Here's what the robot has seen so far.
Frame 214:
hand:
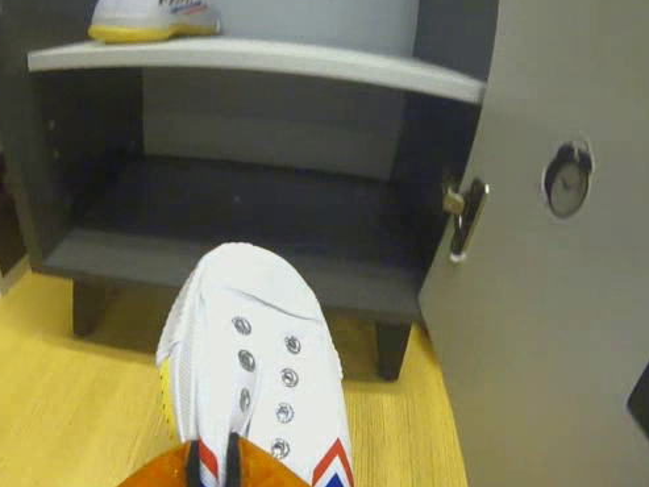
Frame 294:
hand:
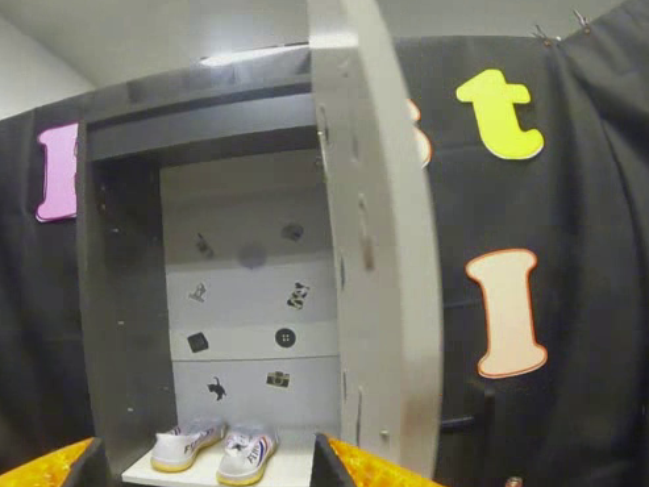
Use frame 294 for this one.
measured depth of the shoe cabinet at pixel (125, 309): 601 mm
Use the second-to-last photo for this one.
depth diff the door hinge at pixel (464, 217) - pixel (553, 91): 91 mm
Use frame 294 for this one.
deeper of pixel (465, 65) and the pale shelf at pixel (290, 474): Pixel (465, 65)
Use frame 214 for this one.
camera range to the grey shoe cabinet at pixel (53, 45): 259 mm
